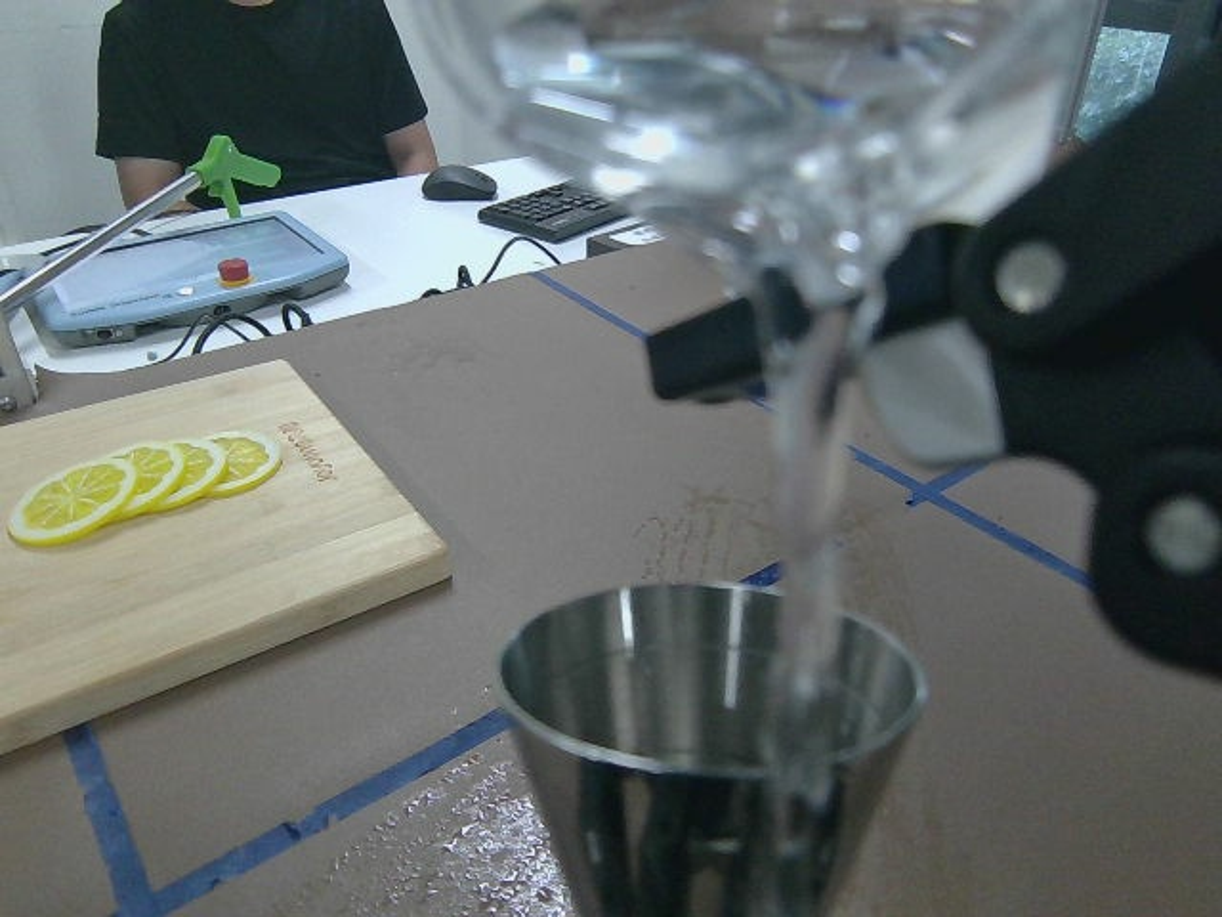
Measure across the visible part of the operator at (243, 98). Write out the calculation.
Real size ≈ 50.1 cm
Edge pixels: (98, 105), (418, 90)
Size in the image = √((418 − 98)² + (105 − 90)²) = 320 px
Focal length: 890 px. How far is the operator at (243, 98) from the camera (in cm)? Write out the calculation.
Distance from the camera = focal length × real size / size in the image = 890 × 50.1 / 320 = 139.3 cm
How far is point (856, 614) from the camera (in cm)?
39.3
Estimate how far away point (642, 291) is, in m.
0.713
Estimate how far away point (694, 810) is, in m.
0.141
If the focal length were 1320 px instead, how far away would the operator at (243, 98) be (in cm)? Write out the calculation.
Distance from the camera = focal length × real size / size in the image = 1320 × 50.1 / 320 = 206.7 cm
